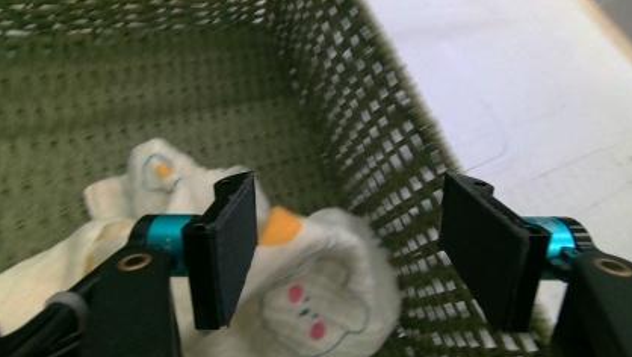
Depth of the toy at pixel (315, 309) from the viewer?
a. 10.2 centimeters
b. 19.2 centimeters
b
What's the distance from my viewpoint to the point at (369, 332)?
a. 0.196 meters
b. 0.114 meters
a
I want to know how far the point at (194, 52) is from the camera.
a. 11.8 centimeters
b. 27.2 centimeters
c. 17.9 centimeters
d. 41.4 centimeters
b
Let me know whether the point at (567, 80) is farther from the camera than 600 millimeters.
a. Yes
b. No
b
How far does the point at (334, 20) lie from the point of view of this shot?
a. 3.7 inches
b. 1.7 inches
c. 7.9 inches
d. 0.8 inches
c
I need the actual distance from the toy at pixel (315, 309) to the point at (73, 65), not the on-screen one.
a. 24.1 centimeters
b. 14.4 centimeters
a
